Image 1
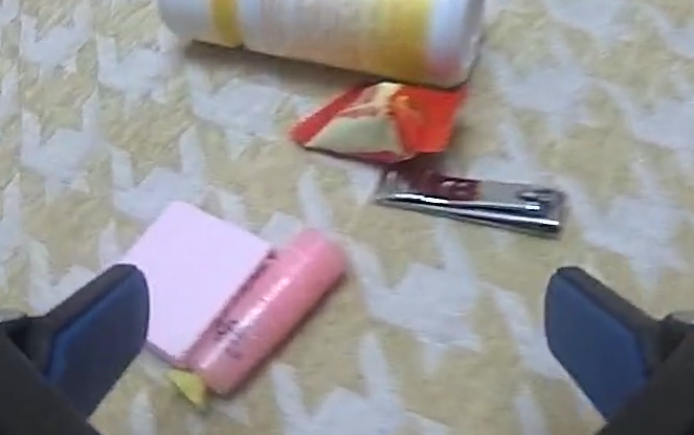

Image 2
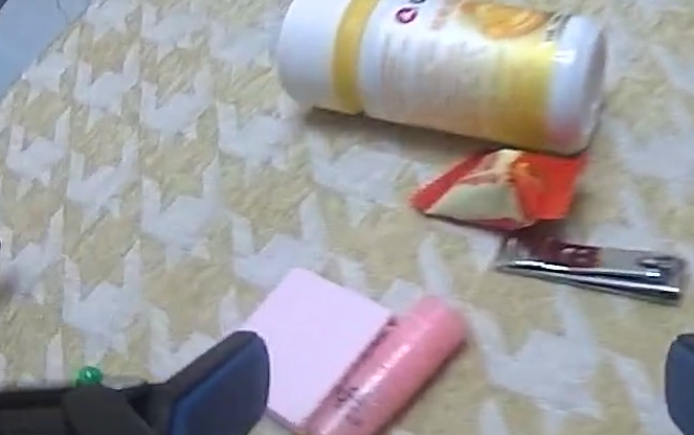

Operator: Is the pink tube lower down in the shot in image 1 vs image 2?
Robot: no
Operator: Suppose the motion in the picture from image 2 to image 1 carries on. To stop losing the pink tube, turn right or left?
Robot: left
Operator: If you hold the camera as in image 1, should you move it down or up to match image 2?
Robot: up
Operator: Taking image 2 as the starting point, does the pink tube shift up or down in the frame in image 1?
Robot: up
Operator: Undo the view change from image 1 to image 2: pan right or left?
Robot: right
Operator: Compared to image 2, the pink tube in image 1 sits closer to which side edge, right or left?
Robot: left
